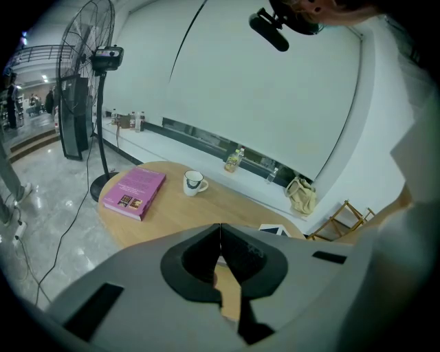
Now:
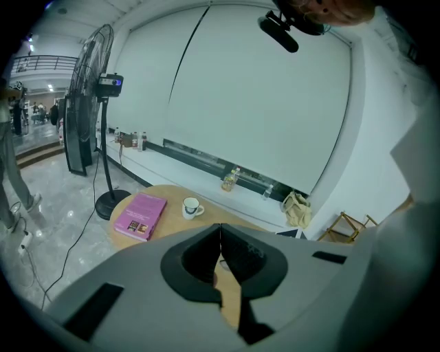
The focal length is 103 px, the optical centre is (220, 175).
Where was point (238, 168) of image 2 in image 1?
[242, 149]
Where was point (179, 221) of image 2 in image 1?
[179, 197]
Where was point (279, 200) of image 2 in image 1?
[282, 185]
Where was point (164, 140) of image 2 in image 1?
[164, 120]
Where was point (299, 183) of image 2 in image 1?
[304, 168]
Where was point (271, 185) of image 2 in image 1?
[275, 170]
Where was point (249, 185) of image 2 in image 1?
[253, 169]
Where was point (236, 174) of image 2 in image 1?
[240, 155]
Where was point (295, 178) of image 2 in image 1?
[301, 163]
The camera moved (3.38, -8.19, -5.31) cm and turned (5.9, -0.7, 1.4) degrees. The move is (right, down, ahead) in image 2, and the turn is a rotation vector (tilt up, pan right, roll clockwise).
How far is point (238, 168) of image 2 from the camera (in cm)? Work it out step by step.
Match in image 1: (242, 149)
Lens distortion: small
Corrected for the turn = (242, 149) rotated by (-5.9, 0.7, -1.4) degrees = (242, 159)
Disparity in y = 159 − 168 = -9 px, too small to triangulate
Depth ≈ 96.8 cm
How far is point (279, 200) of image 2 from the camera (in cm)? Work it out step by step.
Match in image 1: (282, 185)
Lens distortion: too large to triangulate
Depth ≈ 109.6 cm
